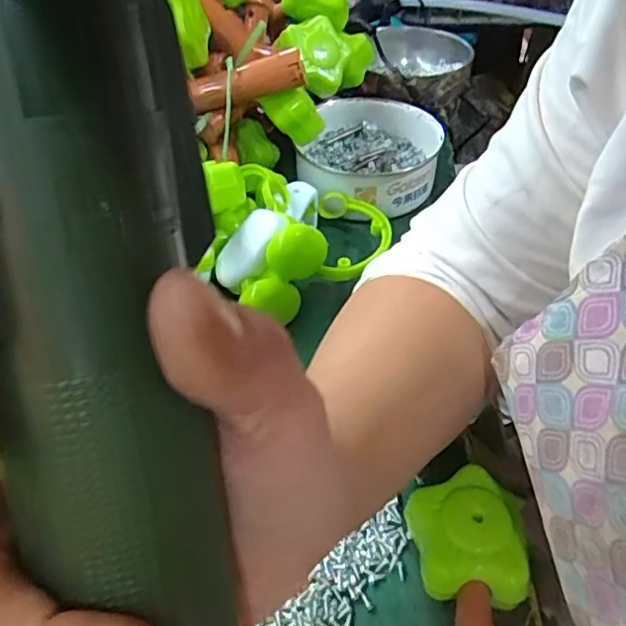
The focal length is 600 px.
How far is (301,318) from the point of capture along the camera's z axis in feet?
1.539

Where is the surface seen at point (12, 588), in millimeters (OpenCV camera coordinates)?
(-54, 50, 112)

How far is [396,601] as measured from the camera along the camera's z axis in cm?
33.0

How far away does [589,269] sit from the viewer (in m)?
0.233

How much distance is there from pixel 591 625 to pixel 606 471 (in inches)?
2.54

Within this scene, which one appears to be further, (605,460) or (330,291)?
(330,291)

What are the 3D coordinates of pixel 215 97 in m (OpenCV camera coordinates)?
(-0.080, -0.178, 0.493)

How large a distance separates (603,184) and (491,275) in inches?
3.42

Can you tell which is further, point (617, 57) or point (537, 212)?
point (537, 212)

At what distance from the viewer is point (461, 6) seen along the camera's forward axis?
70.7cm

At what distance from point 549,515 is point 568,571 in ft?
0.069

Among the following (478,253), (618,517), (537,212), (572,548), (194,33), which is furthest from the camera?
(194,33)

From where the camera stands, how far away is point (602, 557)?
0.216 meters

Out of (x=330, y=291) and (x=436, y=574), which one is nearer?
(x=436, y=574)

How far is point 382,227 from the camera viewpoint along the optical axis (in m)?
0.515

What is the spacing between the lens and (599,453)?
0.715ft

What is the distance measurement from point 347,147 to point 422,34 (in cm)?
18.9

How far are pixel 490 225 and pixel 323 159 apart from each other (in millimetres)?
335

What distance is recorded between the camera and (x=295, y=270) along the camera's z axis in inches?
17.65

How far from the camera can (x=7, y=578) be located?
4.45 inches

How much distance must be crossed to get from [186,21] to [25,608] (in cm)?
42.8

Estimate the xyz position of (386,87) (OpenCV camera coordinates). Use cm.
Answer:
(7.7, -23.7, 62.4)

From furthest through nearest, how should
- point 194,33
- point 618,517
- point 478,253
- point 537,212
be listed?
point 194,33 → point 478,253 → point 537,212 → point 618,517
